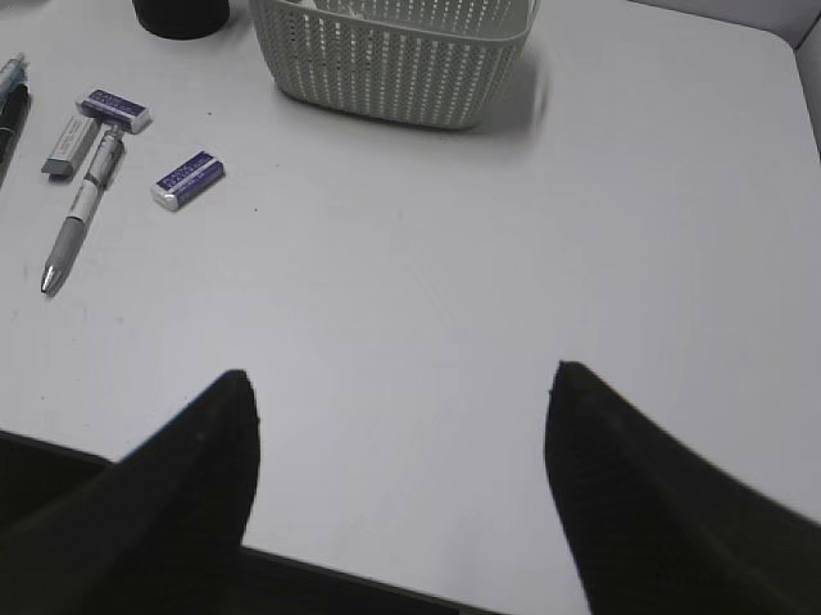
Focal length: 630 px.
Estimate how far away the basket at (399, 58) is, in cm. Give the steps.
Physical size ≈ 18.3 cm
Opposite edges: (267, 65), (512, 65)
Size in pixels = 512 - 267 = 245 px
Distance = focal length * physical size / size in pixels = 630 * 18.3 / 245 = 47.1 cm
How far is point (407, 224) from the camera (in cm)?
44.2
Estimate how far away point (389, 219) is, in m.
0.443
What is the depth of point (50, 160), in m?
0.427
